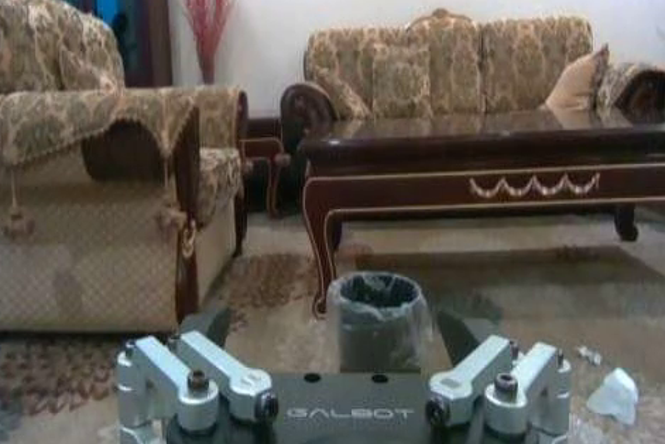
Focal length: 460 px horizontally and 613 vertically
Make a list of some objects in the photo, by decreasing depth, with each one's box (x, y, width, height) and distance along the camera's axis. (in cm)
- beige throw pillow: [373, 44, 59, 75]; 310.1 cm
- dark wooden side table: [243, 113, 48, 105]; 285.2 cm
- beige throw pillow: [545, 45, 64, 65]; 284.8 cm
- beige throw pillow: [315, 68, 56, 52]; 283.1 cm
- crumpled white tissue: [586, 368, 52, 58]; 113.2 cm
- trash can: [328, 271, 103, 101]; 106.0 cm

